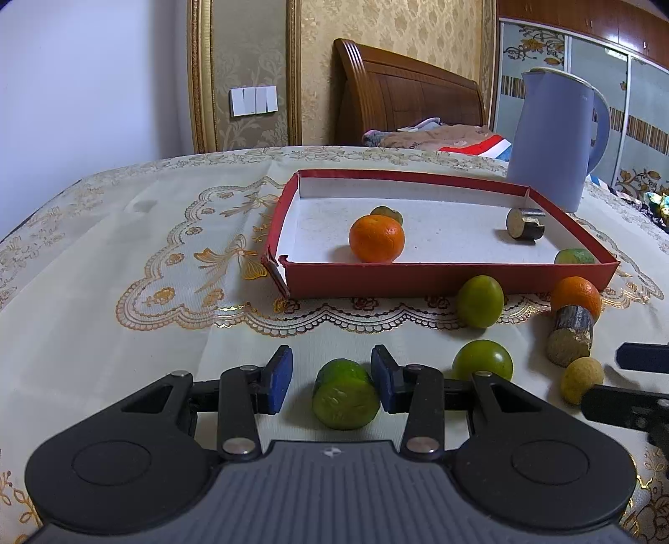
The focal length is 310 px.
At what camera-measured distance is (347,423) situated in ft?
0.40

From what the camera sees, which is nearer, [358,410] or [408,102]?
[358,410]

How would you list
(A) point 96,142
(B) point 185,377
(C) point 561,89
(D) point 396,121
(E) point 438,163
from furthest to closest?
(D) point 396,121
(A) point 96,142
(E) point 438,163
(C) point 561,89
(B) point 185,377

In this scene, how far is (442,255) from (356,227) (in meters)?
0.09

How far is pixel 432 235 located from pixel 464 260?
0.153 feet

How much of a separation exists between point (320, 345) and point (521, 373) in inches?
4.91

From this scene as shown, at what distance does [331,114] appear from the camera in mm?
1163

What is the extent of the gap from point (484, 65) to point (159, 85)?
2786 mm

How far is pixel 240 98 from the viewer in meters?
0.80

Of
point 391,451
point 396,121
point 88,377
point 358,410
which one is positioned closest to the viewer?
point 391,451

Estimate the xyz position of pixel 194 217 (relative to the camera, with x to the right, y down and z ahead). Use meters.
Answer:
(-0.153, -0.067, 0.321)

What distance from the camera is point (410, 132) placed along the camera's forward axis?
4.170 feet

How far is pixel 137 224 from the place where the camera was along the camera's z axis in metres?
0.31

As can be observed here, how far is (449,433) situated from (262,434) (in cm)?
8.8

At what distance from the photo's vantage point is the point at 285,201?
0.29 meters

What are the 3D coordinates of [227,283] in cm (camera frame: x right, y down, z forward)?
(-7.6, 0.4, 21.9)

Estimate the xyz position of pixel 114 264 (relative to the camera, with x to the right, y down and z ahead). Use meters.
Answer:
(-0.205, -0.013, 0.244)

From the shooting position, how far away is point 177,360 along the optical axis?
164 millimetres

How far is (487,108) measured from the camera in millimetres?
2460

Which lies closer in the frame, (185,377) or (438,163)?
(185,377)

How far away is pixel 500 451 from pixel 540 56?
13.008 ft

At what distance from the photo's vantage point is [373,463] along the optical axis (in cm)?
5.5
